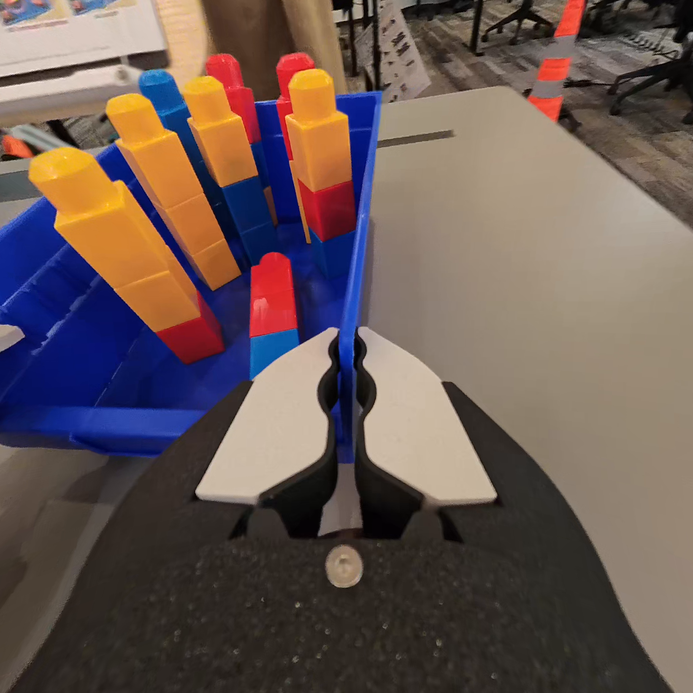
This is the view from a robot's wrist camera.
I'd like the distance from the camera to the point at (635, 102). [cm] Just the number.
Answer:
210.0
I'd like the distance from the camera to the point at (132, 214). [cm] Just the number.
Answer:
15.5
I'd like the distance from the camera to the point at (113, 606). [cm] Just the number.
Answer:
4.7
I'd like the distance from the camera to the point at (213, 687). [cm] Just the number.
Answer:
3.7
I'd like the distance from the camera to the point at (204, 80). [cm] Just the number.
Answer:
20.9
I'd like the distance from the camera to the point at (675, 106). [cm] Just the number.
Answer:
199.3
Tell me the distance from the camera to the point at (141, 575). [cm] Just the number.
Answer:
5.0
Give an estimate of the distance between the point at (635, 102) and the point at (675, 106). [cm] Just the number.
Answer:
22.0
